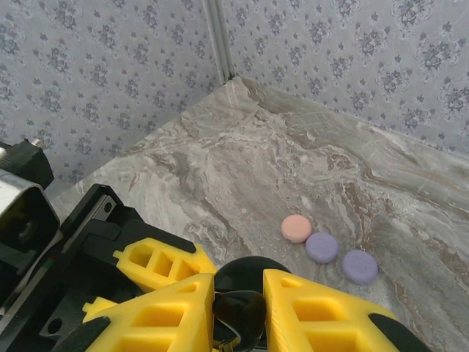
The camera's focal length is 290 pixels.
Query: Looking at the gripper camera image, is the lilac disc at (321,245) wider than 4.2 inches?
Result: no
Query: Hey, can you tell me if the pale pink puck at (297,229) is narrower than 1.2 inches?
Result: no
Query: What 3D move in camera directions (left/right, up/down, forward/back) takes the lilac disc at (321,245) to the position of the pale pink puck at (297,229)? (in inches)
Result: left: 1.3 inches; up: 0.8 inches; forward: 1.0 inches
